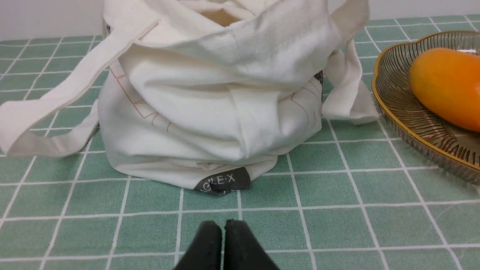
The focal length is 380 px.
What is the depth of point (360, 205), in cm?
29.3
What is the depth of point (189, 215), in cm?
29.2
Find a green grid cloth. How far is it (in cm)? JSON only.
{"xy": [69, 230], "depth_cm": 28.5}
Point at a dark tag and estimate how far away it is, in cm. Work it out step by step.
Position in the image: (230, 180)
Edge pixels: (194, 189), (249, 177)
Size in the image = √((249 - 194)² + (189 - 177)²) = 56 px
True size ≈ 4.5 cm
Distance = focal length × true size / size in the image = 380 × 4.5 / 56 = 30.5 cm
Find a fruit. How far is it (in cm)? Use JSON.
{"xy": [445, 68], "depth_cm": 34.4}
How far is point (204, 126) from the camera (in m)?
0.247
